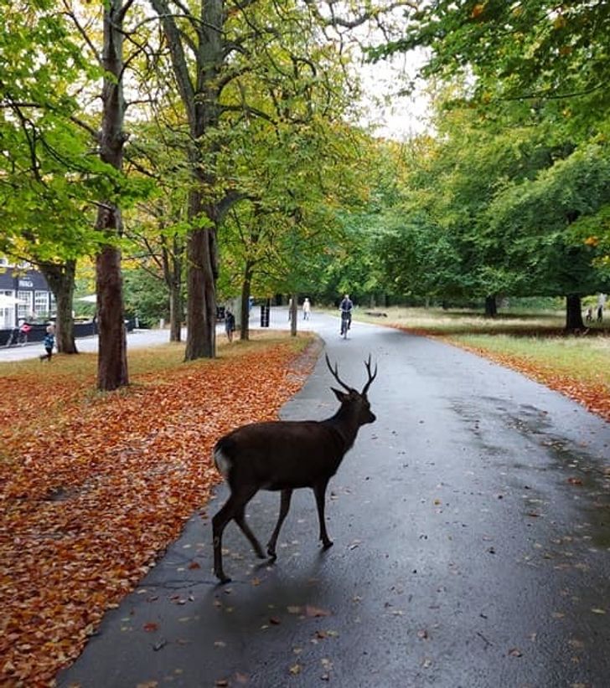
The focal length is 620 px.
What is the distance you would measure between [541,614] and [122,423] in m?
8.19

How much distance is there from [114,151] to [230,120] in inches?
283

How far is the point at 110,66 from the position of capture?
43.1 feet

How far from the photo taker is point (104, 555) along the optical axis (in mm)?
5113

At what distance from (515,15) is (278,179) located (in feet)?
28.1

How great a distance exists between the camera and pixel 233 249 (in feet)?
91.9

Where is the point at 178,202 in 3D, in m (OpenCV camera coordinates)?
(-4.15, -4.64, 20.34)

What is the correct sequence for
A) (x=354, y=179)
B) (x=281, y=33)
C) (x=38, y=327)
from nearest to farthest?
(x=281, y=33) < (x=354, y=179) < (x=38, y=327)

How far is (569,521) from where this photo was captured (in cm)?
589

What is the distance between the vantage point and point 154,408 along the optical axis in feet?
39.3

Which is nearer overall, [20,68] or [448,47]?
[20,68]

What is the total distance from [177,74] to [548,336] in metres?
21.1

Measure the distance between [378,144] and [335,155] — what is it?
7.07 metres

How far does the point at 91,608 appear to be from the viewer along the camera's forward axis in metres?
4.20

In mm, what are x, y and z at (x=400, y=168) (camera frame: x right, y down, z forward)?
(3424, -6265, 22203)

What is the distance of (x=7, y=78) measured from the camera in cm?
623

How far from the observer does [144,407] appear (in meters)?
12.2

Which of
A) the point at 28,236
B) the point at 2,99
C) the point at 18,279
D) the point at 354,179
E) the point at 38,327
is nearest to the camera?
the point at 2,99

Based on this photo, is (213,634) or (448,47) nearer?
(213,634)

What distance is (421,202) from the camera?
3375 centimetres

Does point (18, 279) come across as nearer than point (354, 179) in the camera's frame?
No

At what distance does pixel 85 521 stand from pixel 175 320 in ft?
93.8

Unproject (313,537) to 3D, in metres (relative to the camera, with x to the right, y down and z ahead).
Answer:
(0.08, 1.71, 5.47)
